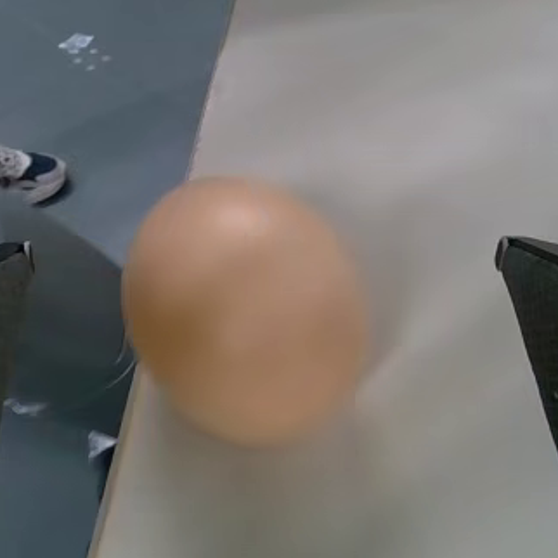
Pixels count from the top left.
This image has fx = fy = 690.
Tell me how far into the scene the edge egg sits, measured from the camera. Give it in mm.
Answer: 119
In the real world, how wide is the edge egg (mm)?
Answer: 44
